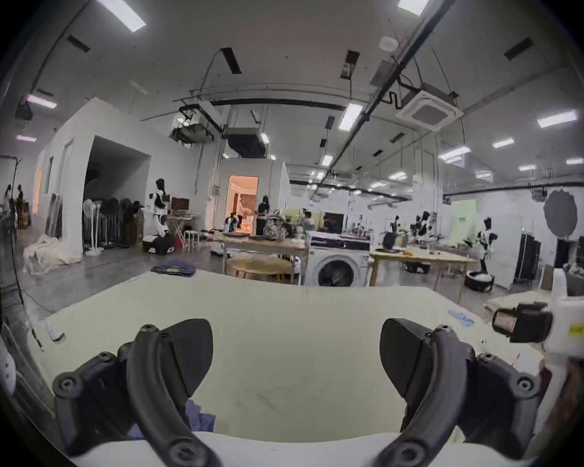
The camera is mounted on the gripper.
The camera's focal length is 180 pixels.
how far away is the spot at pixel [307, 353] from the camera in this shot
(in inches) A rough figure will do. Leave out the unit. 20
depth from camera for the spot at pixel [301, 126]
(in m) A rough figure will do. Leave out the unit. 7.28
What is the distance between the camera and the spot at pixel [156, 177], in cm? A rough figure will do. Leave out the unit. 400
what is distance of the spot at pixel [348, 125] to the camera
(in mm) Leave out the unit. 3834
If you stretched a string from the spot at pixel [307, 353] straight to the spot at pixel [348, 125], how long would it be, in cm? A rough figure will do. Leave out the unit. 471
